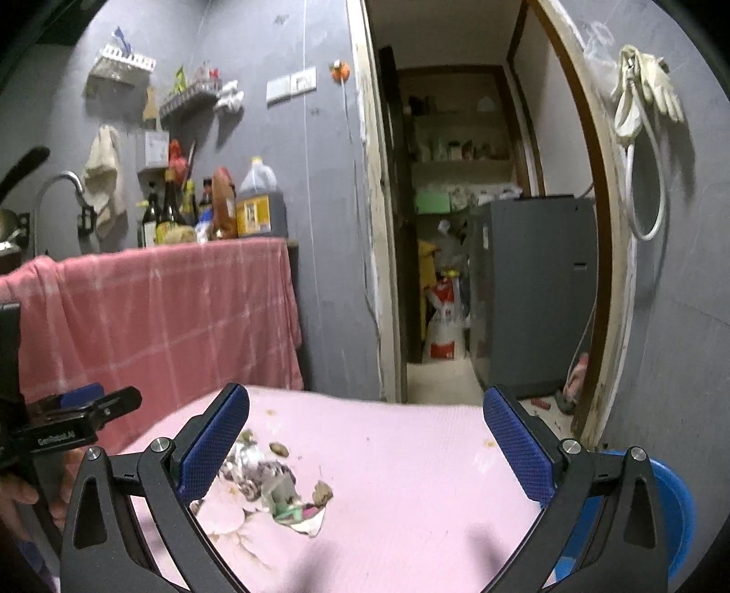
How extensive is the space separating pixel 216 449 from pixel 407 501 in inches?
7.27

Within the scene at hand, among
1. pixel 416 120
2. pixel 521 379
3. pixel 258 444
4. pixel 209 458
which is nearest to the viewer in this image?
pixel 209 458

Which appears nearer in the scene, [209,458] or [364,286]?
[209,458]

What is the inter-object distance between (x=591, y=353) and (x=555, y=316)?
0.260 meters

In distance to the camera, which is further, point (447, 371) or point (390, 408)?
point (447, 371)

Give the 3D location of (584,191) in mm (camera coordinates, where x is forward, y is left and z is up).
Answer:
(884, -994, 506)

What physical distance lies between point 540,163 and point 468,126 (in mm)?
593

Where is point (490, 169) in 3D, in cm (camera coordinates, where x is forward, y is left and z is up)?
(165.5, -89.3, 94.3)

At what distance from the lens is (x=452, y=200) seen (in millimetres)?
1688

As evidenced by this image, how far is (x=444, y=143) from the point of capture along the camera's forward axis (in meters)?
1.698

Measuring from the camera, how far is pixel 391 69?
1.276m

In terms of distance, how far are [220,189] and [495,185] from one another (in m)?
1.753

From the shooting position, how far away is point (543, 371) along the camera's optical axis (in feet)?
3.247

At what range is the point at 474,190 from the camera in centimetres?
172.0

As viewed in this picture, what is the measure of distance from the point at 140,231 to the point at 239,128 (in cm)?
46.2

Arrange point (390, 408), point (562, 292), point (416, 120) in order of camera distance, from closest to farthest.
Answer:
point (390, 408)
point (562, 292)
point (416, 120)

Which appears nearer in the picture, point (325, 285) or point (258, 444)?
point (258, 444)

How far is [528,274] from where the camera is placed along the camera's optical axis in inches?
36.52

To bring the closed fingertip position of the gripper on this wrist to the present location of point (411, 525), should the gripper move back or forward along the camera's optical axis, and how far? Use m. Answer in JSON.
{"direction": "forward", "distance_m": 0.033}

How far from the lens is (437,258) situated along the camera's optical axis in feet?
5.377

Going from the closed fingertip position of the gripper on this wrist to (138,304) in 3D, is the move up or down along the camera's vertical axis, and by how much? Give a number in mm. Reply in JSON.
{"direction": "up", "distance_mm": 36}

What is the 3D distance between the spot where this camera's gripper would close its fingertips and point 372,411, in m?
0.237

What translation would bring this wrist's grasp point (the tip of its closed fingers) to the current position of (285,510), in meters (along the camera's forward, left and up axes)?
(0.048, 0.064, -0.132)

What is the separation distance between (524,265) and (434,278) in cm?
70.4

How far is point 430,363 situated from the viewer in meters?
1.587

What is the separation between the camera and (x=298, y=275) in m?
0.769

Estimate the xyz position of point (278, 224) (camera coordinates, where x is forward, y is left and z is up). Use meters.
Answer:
(0.708, 0.225, 0.213)
